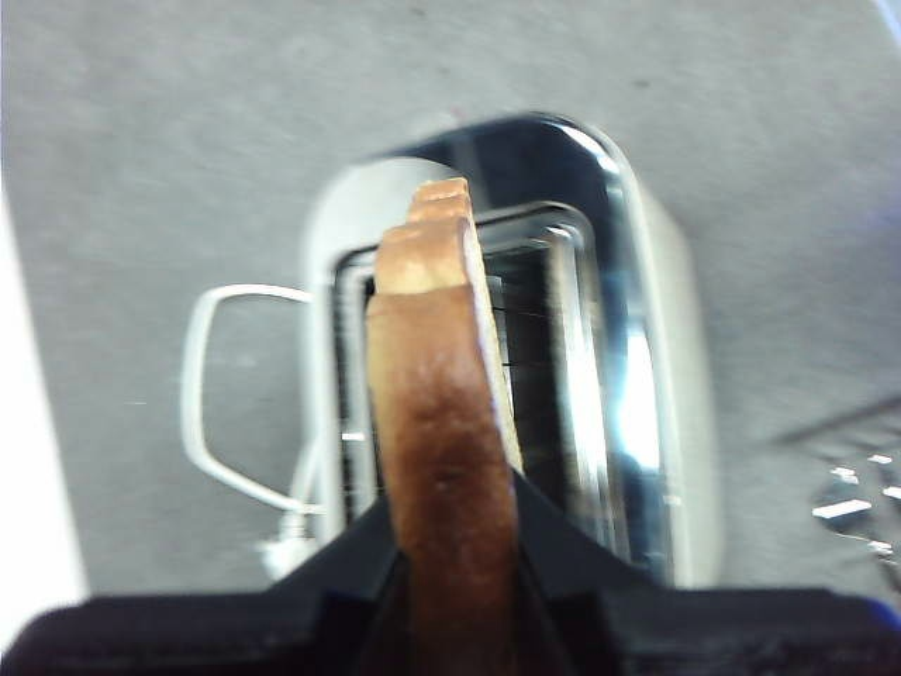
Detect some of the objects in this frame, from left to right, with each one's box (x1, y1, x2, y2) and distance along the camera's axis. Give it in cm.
shiny metal object: [253, 114, 722, 586]; 23.7 cm
shiny metal object: [811, 453, 901, 594]; 35.4 cm

